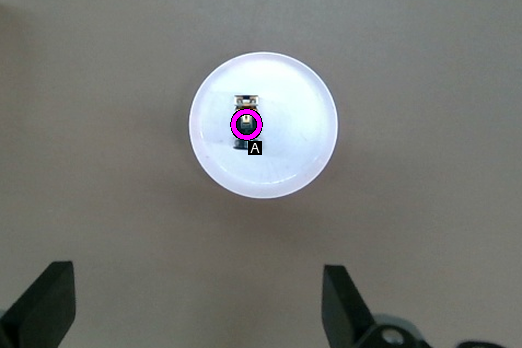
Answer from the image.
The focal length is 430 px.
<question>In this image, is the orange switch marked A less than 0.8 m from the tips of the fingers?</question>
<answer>Yes</answer>
